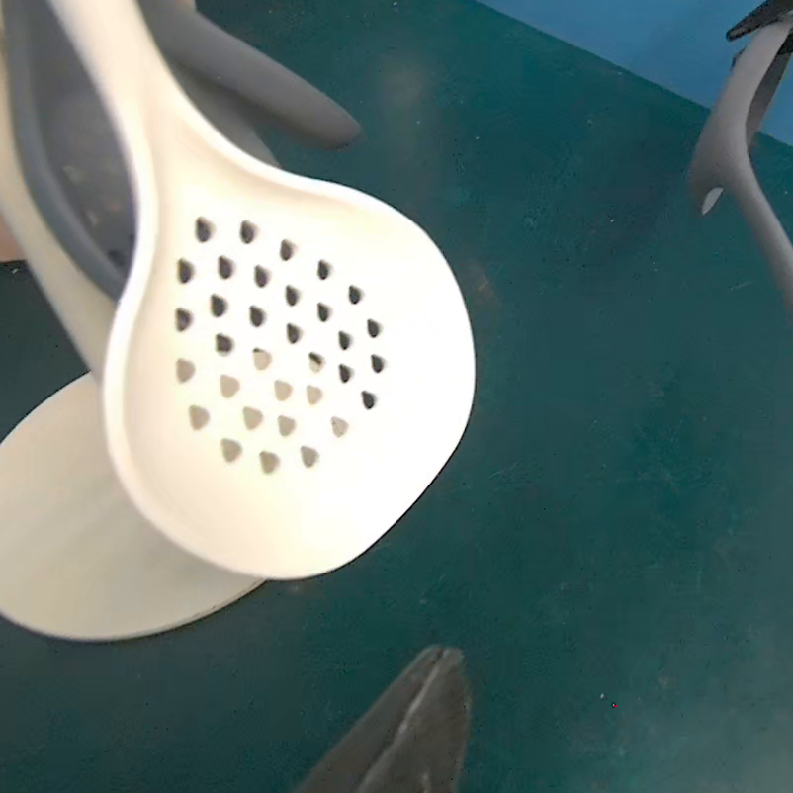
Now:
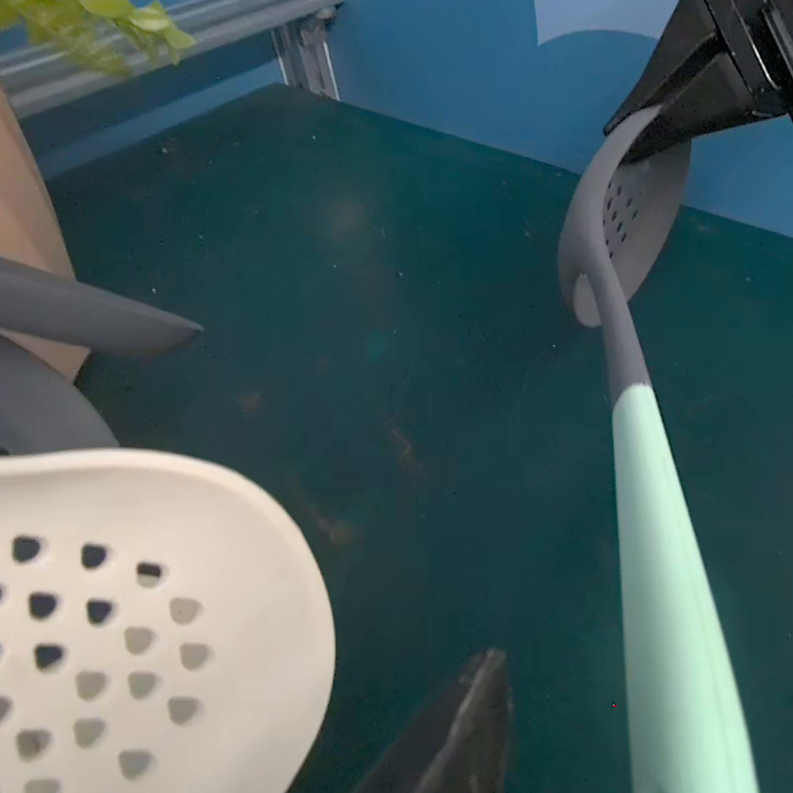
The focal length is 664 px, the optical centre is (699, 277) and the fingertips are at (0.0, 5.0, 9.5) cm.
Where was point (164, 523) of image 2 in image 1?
[368, 258]
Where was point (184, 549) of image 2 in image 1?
[377, 282]
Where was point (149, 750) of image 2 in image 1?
[347, 421]
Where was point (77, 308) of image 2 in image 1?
[297, 92]
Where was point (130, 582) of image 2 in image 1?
[342, 296]
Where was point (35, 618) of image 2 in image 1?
[287, 303]
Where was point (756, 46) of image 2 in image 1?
out of view
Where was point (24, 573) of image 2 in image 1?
[283, 268]
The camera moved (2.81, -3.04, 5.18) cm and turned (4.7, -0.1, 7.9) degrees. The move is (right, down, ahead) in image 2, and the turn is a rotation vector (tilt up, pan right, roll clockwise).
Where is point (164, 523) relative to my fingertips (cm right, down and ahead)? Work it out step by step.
Same point in image 1: (368, 258)
Lens distortion: small
Corrected for the turn = (368, 258) rotated by (-4.7, 0.1, -7.9) degrees = (372, 358)
Disparity in x = 372 - 164 = 208 px
Pixels from centre = 372 - 699 = -327 px
Depth = (focal length * move right - pixels from centre * move ahead) / disparity = (664 * 2.81 - (-327) * 5.18) / 208 = (1865.84 - (-1693.86)) / 208 = 3559.7 / 208 = 17.1 cm
Right of the camera ~ -13.8 cm
Down from the camera ~ 5.9 cm
Offset = (right, down, depth) - fingertips = (-13.8, 5.9, 17.1) - (0.0, 5.0, 9.5) = (-13.8, 0.9, 7.6) cm
Between the fingers? no
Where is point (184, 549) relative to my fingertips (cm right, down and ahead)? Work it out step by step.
Same point in image 1: (377, 282)
Lens distortion: small
Corrected for the turn = (377, 282) rotated by (-4.7, 0.1, -7.9) degrees = (384, 381)
Disparity in x = 384 - 184 = 200 px
Pixels from centre = 384 - 699 = -315 px
Depth = (focal length * move right - pixels from centre * move ahead) / disparity = (664 * 2.81 - (-315) * 5.18) / 200 = (1865.84 - (-1631.7)) / 200 = 3497.54 / 200 = 17.5 cm
Right of the camera ~ -13.6 cm
Down from the camera ~ 6.6 cm
Offset = (right, down, depth) - fingertips = (-13.6, 6.6, 17.5) - (0.0, 5.0, 9.5) = (-13.6, 1.6, 8.0) cm
Between the fingers? no
